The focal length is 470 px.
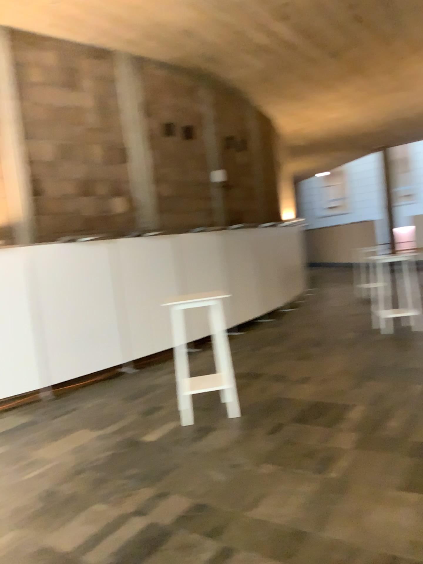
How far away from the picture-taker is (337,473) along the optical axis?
3125 millimetres

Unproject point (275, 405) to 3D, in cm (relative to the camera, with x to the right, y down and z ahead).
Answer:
(62, 125, 448)

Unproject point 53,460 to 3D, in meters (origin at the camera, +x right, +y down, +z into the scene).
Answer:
(-1.31, 1.54, 3.88)

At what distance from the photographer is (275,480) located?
10.3 feet

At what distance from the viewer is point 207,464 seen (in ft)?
11.4

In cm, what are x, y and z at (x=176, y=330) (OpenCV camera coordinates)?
(-31, 50, 423)

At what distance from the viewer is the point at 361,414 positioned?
13.3 ft

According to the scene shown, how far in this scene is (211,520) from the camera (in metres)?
2.77

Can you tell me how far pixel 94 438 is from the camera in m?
4.23

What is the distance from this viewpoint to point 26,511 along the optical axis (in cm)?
313

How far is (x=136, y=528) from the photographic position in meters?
2.78

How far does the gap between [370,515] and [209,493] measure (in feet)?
3.31

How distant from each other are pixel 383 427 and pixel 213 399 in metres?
1.79

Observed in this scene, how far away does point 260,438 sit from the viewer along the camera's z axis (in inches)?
150
